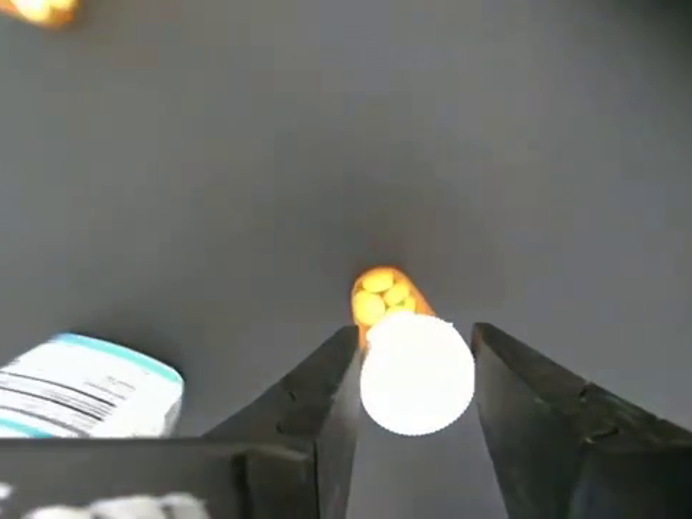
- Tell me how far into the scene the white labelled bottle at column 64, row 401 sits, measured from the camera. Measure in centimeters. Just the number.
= 13.8
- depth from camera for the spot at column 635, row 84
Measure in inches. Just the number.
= 5.8
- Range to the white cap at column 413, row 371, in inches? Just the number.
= 3.8
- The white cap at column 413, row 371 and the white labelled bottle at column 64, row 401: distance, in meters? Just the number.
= 0.105
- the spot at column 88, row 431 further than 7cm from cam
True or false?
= True.
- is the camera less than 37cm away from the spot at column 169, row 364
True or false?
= True.
